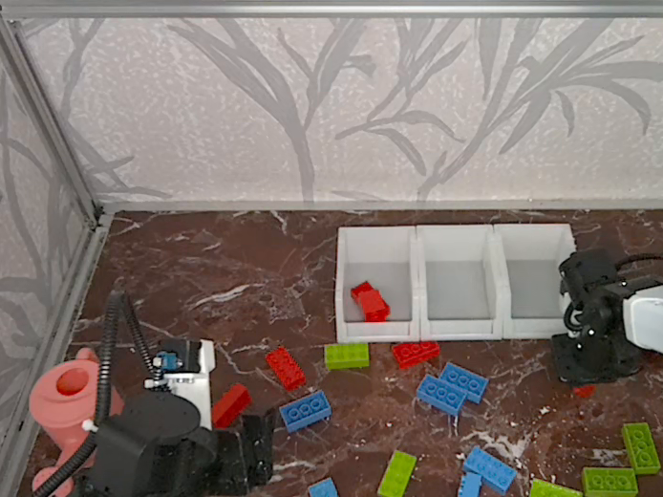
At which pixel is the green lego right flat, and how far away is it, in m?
(598, 480), 0.896 m
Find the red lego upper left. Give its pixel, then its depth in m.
(291, 375), 0.998 m
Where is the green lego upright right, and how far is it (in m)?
(645, 460), 0.916 m
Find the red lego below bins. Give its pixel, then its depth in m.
(411, 355), 1.021 m
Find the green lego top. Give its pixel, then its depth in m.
(339, 357), 1.017 m
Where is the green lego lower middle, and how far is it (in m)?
(543, 495), 0.898 m
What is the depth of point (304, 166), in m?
1.21
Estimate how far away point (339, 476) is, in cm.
91.9
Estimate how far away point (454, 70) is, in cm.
107.2
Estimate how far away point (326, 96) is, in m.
1.10
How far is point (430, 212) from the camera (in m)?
1.24
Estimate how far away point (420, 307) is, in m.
1.01
